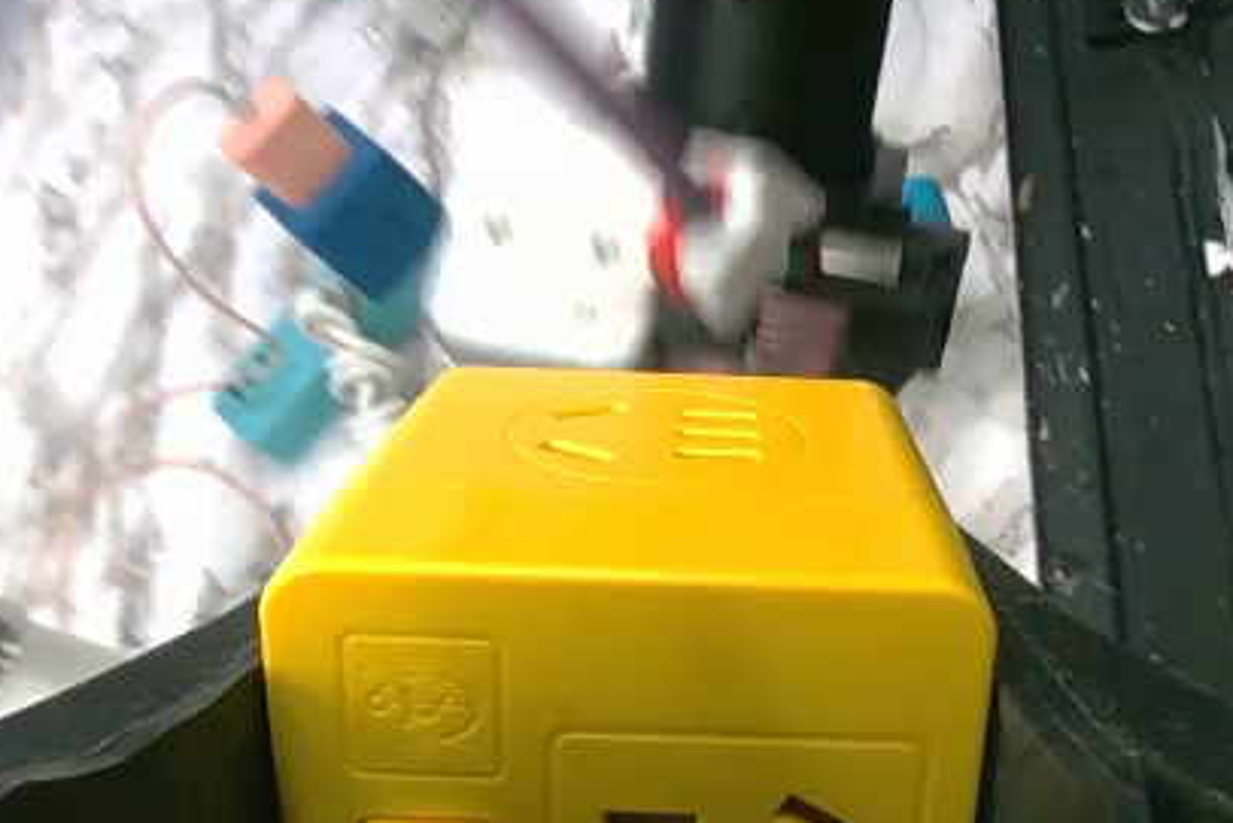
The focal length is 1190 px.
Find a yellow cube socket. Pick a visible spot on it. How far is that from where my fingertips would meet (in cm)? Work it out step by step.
Where the fingertips would meet: at (664, 556), depth ≈ 14.9 cm
Yellow cube socket: at (630, 648), depth ≈ 9.2 cm
Ahead = object depth - fingertip depth = 9.2 - 14.9 = -5.7 cm
Right of the fingertips ≈ 0.0 cm
Down from the fingertips ≈ 0.0 cm
Total distance = √(ahead² + right² + down²) = √((-5.7)² + 0.0² + 0.0²) = 5.7 cm
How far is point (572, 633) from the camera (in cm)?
9.2
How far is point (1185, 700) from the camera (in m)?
0.09
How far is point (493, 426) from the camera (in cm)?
12.1
